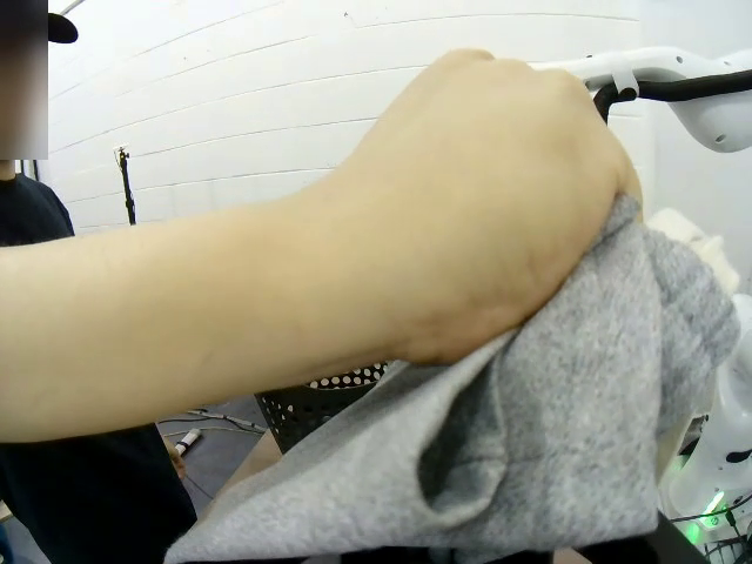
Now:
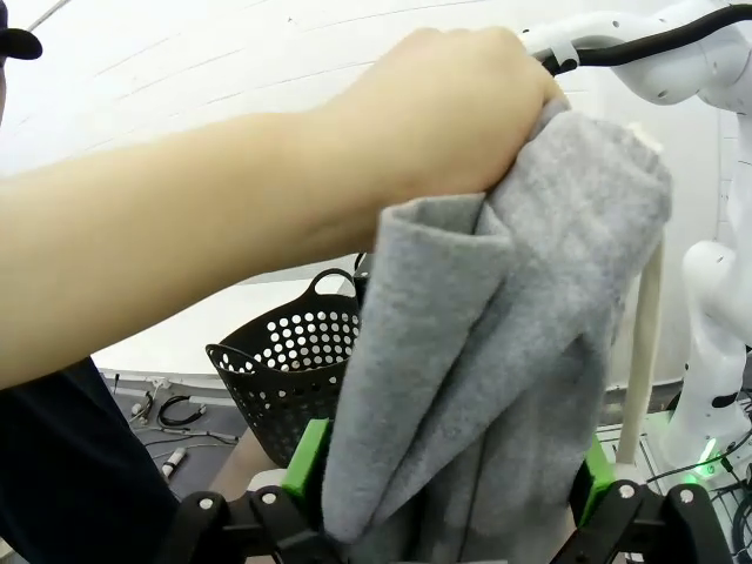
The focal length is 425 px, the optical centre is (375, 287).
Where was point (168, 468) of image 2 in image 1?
[181, 447]
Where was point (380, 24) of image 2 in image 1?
[436, 27]
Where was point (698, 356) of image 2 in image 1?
[720, 409]
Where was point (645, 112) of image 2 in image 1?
[694, 144]
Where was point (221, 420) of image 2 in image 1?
[240, 405]
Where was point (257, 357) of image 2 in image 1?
hidden
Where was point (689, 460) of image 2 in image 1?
[695, 509]
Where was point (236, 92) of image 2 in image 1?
[286, 82]
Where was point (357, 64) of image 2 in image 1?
[410, 66]
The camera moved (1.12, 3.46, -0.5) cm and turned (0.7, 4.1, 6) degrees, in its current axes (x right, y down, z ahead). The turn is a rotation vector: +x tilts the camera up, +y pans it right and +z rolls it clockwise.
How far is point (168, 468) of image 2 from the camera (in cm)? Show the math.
Same point in image 1: (181, 447)
Lens distortion: too large to triangulate
Depth ≈ 178.4 cm
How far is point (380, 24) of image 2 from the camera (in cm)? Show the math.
Same point in image 1: (436, 27)
Lens distortion: too large to triangulate
Depth ≈ 150.2 cm
